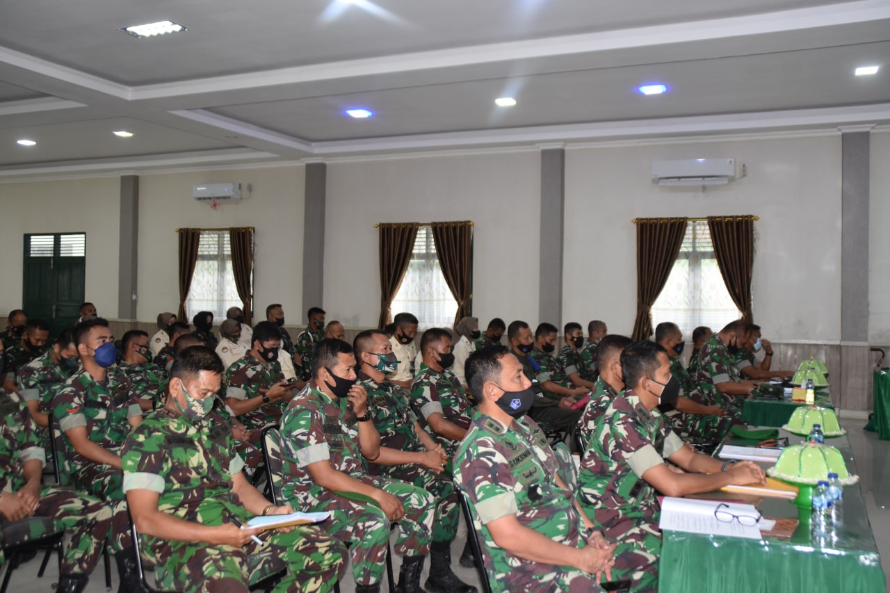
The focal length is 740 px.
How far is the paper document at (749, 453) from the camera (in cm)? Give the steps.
Edges: (717, 451), (779, 455)
Physical size ≈ 27.9 cm
Size in the image = √((779 - 717)² + (455 - 451)²) = 62 px
Depth = focal length × physical size / size in the image = 740 × 27.9 / 62 = 333.0 cm
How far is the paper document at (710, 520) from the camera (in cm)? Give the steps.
Edges: (660, 512), (759, 522)
Physical size ≈ 31.8 cm
Size in the image = √((759 - 660)² + (522 - 512)²) = 100 px
Depth = focal length × physical size / size in the image = 740 × 31.8 / 100 = 235.3 cm
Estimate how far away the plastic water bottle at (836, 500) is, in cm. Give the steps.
Edges: (835, 473), (837, 527)
Physical size ≈ 18.7 cm
Size in the image = √((837 - 835)² + (527 - 473)²) = 54 px
Depth = focal length × physical size / size in the image = 740 × 18.7 / 54 = 256.3 cm
